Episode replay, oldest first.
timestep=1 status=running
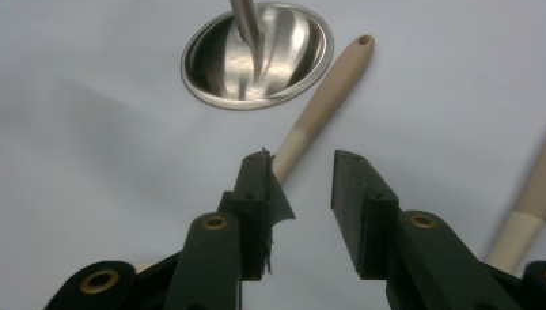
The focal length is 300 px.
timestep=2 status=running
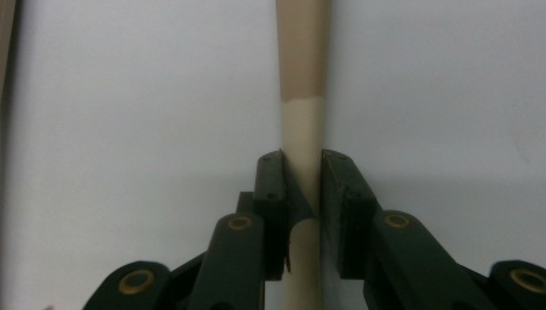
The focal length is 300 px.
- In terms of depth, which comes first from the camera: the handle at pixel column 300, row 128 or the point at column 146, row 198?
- The handle at pixel column 300, row 128
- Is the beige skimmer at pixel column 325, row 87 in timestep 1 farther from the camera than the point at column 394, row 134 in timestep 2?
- Yep
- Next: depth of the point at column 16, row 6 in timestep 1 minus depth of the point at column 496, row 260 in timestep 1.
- Roughly 0.23 m
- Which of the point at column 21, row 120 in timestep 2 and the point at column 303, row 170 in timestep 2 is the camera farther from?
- The point at column 21, row 120 in timestep 2
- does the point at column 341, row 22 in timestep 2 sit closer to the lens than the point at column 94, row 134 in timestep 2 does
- Yep
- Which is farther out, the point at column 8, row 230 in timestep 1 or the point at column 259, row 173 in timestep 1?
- The point at column 8, row 230 in timestep 1
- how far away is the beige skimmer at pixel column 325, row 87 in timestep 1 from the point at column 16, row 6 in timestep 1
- Roughly 0.44 m
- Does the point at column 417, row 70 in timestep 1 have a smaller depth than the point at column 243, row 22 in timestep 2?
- Nope
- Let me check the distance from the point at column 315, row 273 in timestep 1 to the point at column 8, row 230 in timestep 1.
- Roughly 0.24 m
